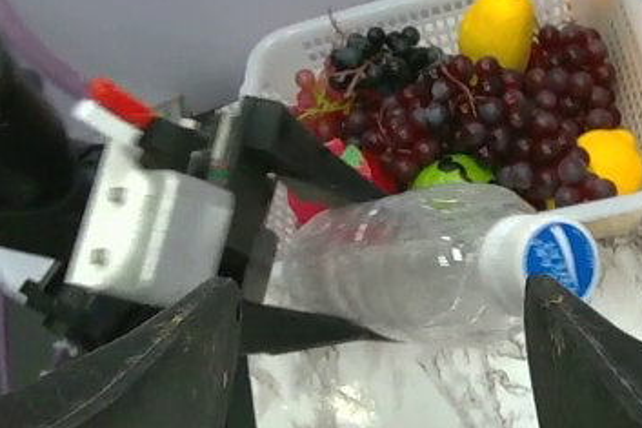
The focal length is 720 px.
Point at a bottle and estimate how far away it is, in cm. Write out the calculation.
Pixel: (426, 266)
Opposite edges: (441, 186), (441, 345)
Size in the image = 345 − 186 = 159 px
Actual size ≈ 5.5 cm
Depth = focal length × actual size ÷ size in the image = 720 × 5.5 ÷ 159 = 24.9 cm
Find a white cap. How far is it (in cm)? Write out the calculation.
Pixel: (522, 248)
Opposite edges: (482, 271), (597, 246)
Size in the image = √((597 − 482)² + (271 − 246)²) = 118 px
Actual size ≈ 3.5 cm
Depth = focal length × actual size ÷ size in the image = 720 × 3.5 ÷ 118 = 21.4 cm
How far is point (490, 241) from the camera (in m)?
0.216
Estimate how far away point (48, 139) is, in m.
0.261
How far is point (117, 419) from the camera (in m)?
0.087
